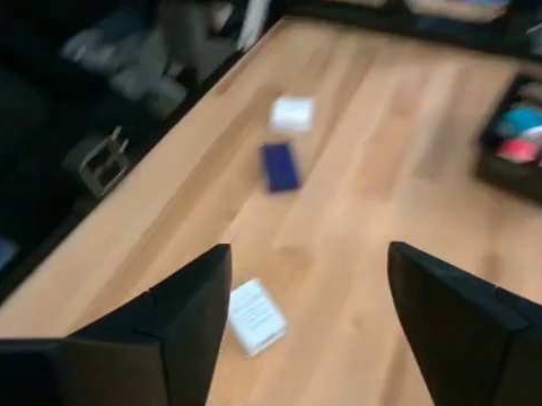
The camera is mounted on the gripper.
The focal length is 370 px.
Q1. Is the spot at (383, 210) further back in the scene than the spot at (223, 298)?
A1. yes

Q2. How far back from the lens is the spot at (484, 331)? Answer in centimeters. Reply in plain English.
A2. 6.3 cm or so.

Q3. Tell me how far it is between the spot at (484, 331) and the spot at (223, 298). Answer in centimeters. Reply in plain English.
A3. They're about 5.9 cm apart.

Q4. What's the range from the camera to the spot at (69, 214)? Answer in centimeters. Reply in plain English.
A4. It's roughly 37.7 cm from the lens.

